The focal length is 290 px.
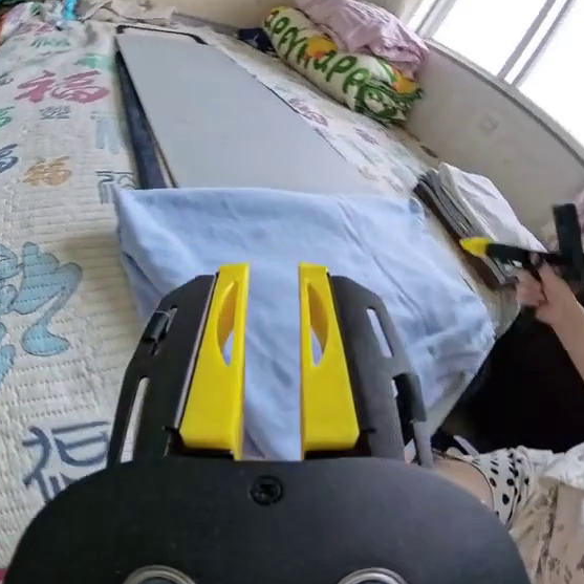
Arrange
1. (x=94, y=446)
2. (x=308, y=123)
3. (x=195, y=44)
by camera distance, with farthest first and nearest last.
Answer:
(x=195, y=44) > (x=308, y=123) > (x=94, y=446)

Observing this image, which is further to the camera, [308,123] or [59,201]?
[308,123]

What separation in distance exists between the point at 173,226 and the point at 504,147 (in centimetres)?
220.4

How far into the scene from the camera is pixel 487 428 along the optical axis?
1.351 metres

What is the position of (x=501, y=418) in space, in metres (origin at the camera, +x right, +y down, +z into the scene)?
(1.108, 0.694, 1.272)

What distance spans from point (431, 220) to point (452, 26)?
95.50 inches

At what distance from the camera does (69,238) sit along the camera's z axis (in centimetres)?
34.9

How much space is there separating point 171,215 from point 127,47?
44.85 inches

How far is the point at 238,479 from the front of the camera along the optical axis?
0.052 meters

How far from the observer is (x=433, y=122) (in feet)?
6.227

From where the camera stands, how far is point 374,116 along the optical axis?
184.0 centimetres

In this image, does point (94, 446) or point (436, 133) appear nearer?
point (94, 446)

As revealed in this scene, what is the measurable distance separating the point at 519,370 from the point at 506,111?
1.672 m

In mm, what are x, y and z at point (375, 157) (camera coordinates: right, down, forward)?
(373, -573, 1166)

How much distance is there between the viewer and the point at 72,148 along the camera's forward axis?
43.5 cm

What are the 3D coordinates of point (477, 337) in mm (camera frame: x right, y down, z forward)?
(437, 115, 620)

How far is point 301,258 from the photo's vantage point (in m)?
0.506

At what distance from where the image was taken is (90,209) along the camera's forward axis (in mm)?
389

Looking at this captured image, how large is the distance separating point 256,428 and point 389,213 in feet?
2.123

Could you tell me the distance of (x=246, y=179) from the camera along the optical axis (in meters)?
0.579

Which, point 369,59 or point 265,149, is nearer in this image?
point 265,149

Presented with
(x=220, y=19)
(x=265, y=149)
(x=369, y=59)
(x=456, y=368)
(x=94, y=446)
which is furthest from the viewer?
(x=220, y=19)

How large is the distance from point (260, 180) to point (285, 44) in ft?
6.628
